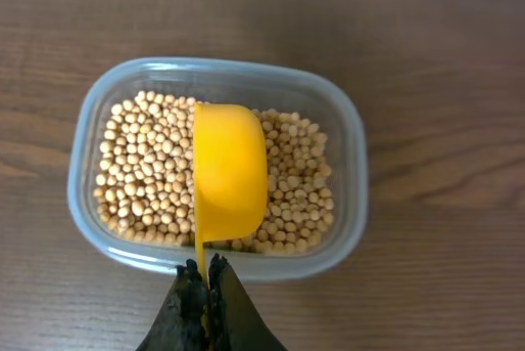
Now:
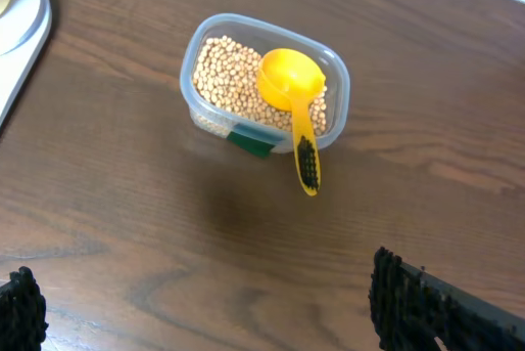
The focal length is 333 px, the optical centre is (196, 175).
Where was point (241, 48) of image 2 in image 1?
[175, 101]
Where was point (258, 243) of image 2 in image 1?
out of view
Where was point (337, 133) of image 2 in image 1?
[355, 234]
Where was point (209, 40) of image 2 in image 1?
[116, 108]
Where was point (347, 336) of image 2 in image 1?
out of view
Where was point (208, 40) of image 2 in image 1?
[114, 108]
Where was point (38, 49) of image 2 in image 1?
out of view
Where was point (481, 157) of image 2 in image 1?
out of view
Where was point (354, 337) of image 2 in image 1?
out of view
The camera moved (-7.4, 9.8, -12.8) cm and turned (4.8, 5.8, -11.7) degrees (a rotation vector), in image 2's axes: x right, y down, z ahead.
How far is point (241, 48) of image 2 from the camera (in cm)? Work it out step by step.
Same point in image 1: (175, 101)
Lens distortion: small
Corrected for the turn = (175, 101) rotated by (-4.8, -5.8, 11.7) degrees = (154, 123)
Shift in x = 154 − 241 = -87 px
Pixels from centre = 154 − 196 = -42 px
Depth = (focal length × move right − pixels from centre × move ahead) / shift = (333 × (-7.4) − (-42) × (-12.8)) / (-87) = (-2464.2 − 537.6) / (-87) = -3001.8 / (-87) = 34.5 cm
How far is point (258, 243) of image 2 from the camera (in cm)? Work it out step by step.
Same point in image 1: out of view, so can't triangulate
Depth ≈ 33.4 cm
